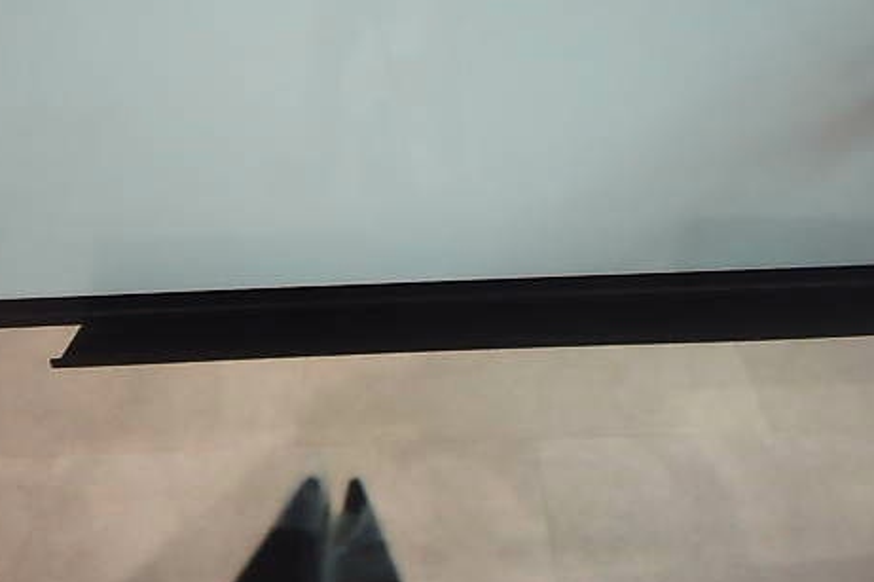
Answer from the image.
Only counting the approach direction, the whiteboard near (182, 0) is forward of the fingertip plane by 34.9cm.
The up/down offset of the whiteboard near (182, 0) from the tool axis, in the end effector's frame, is 5.5cm down.
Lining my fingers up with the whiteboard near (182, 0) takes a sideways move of 10.8cm to the left.
